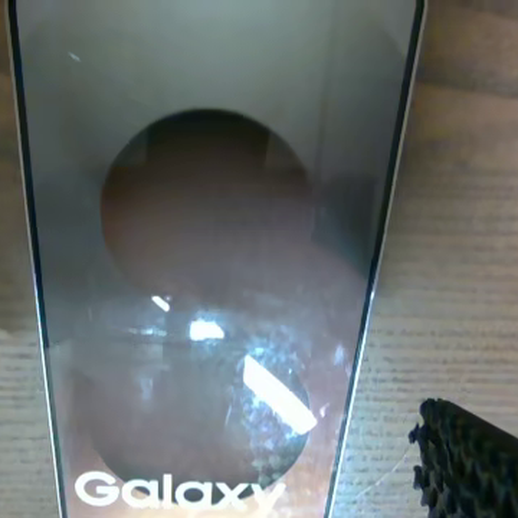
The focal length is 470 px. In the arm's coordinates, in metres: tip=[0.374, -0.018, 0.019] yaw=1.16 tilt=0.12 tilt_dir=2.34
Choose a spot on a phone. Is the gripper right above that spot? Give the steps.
Phone: pixel (212, 259)
Spot straight below the gripper: (193, 371)
Gap right in the image ≈ 0.004 m
Gap up in the image ≈ 0.029 m
Image right, in the arm's axes = (cos(yaw), sin(yaw)) = (cos(1.16), sin(1.16)) = (0.399, 0.917)
Image up, in the arm's axes = (-sin(yaw), cos(yaw)) = (-0.917, 0.399)
Move = gap right × image right + gap up × image up = 0.004 × (0.399, 0.917) + 0.029 × (-0.917, 0.399) = (-0.025, 0.015) m
Goal = tip + move = (0.374, -0.018) + (-0.025, 0.015) = (0.349, -0.003) m
Distance to move = √((-0.025)² + 0.015²) = 0.029 m
Lined up (within 0.02 m)? 0.029 ≥ 0.02, so no
